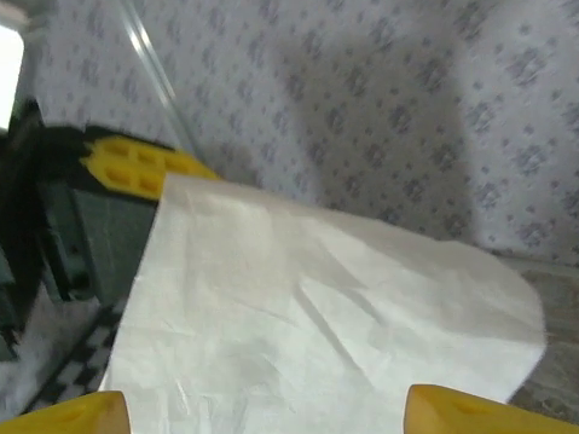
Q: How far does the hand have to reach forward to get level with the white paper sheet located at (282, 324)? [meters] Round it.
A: 0.09
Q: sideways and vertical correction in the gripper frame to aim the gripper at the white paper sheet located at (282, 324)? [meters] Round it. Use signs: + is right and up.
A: (0.01, -0.04)
